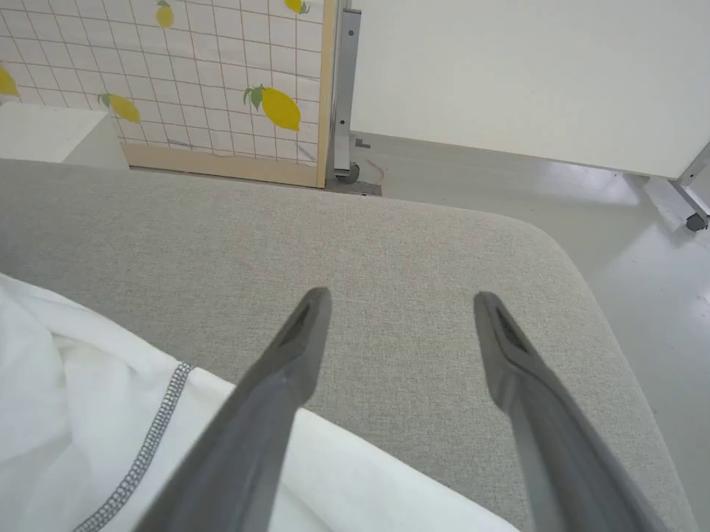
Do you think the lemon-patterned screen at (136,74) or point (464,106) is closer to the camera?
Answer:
lemon-patterned screen at (136,74)
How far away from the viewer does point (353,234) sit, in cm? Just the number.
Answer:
34.9
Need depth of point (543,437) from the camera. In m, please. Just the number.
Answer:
0.062
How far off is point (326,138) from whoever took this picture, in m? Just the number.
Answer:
0.847
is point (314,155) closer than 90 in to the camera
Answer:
Yes
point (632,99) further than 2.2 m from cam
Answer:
No
